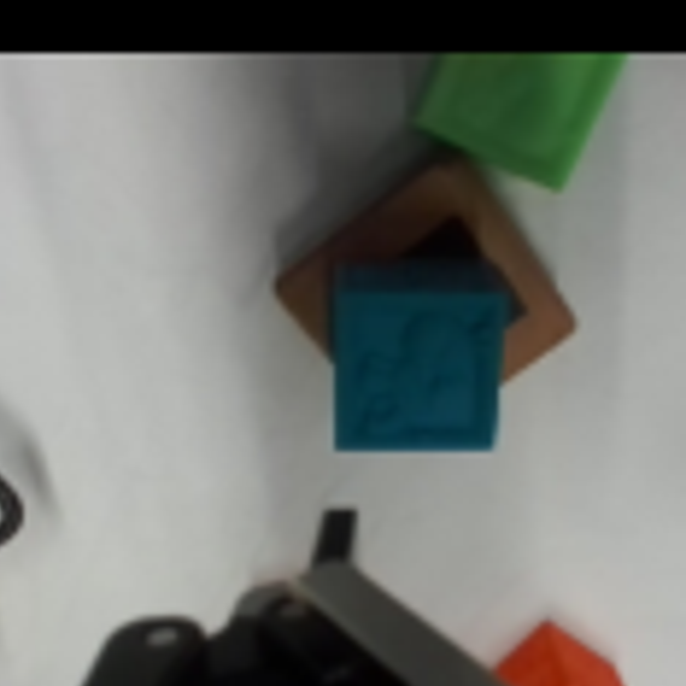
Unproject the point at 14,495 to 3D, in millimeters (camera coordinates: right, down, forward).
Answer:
(-134, 64, 300)

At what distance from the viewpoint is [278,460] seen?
33.7cm

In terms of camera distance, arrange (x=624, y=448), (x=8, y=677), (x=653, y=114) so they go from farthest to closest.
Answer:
(x=8, y=677), (x=624, y=448), (x=653, y=114)

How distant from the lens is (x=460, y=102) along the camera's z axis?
24.8 centimetres

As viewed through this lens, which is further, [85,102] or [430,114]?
[85,102]

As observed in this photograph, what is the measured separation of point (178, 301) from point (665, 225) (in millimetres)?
214

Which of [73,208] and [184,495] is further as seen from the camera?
[184,495]

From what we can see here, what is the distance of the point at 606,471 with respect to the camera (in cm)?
33.6

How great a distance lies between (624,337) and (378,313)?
15.4cm

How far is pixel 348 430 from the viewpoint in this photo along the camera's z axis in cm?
23.1

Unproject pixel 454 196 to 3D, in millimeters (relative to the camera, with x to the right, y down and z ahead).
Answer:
(42, -54, 268)

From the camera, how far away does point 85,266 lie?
0.315 metres

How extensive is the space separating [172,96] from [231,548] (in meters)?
0.204

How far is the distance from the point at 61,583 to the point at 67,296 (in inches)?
5.76

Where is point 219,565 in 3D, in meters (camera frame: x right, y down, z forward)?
(-0.062, 0.112, 0.352)

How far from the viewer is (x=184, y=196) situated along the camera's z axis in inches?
12.09

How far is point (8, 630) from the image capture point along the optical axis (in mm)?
363

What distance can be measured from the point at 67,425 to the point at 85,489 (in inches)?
1.31

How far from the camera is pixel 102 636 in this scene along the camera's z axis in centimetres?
36.3

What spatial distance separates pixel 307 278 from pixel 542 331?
95 mm

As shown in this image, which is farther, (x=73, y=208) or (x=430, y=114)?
(x=73, y=208)

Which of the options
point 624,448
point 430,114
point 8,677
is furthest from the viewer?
point 8,677

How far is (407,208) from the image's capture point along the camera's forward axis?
0.270 metres
